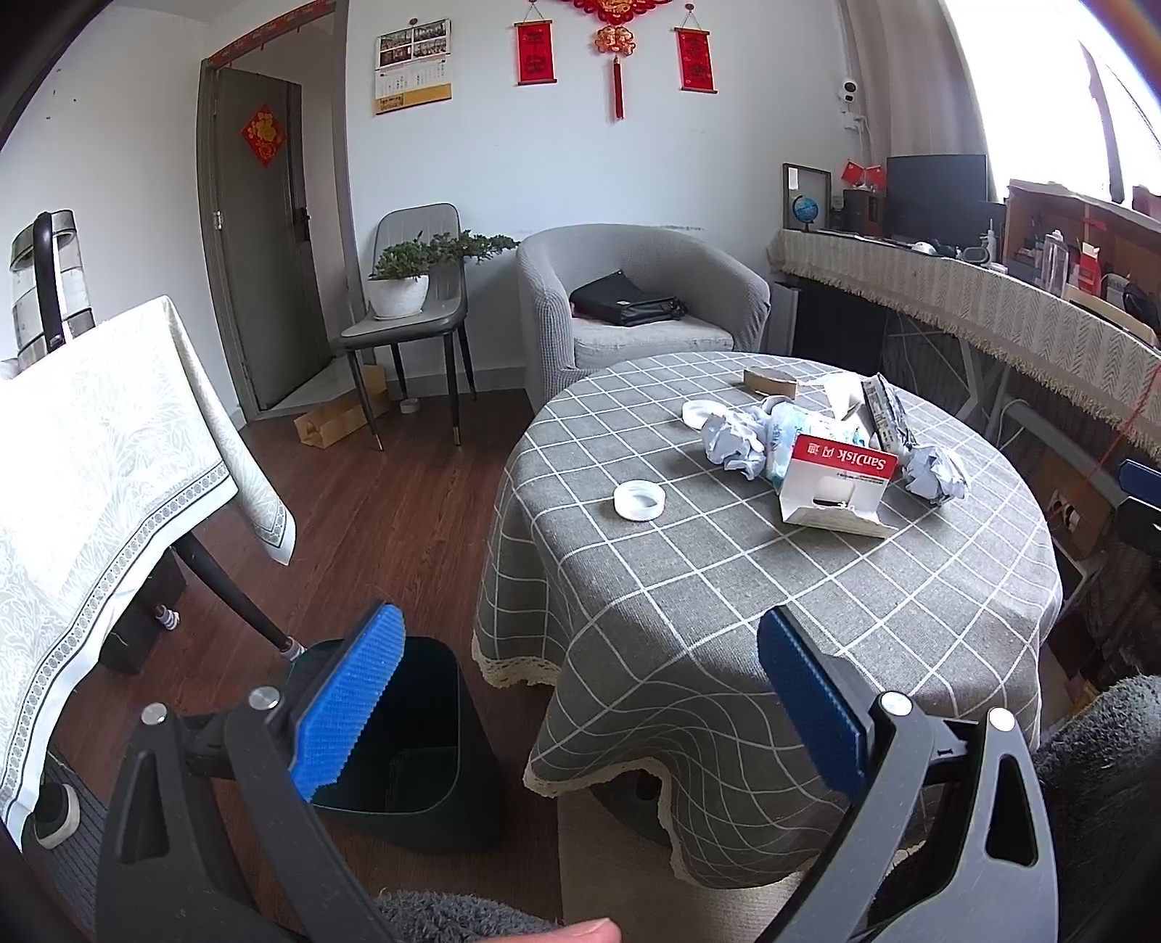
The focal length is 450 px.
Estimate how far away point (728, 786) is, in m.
0.22
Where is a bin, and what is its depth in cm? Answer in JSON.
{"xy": [421, 748], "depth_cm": 59.4}
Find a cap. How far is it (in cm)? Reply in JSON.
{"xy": [639, 499], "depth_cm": 28.0}
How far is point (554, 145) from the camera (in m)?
1.33
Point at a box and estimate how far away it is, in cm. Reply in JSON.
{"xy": [839, 483], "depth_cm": 25.3}
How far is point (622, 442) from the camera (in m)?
0.35
